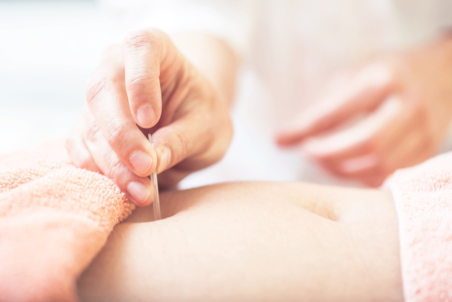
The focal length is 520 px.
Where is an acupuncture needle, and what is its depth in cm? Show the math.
Pixel: (155, 190)
Edge pixels: (149, 133), (157, 219)
Apparent size = sqrt((157 - 149)^2 + (219 - 133)^2) = 86 px
Real size: about 4.2 cm
Depth = focal length * real size / apparent size = 520 * 4.2 / 86 = 25.4 cm
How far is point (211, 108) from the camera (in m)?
0.293
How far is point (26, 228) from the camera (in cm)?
20.2
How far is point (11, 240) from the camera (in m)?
0.199
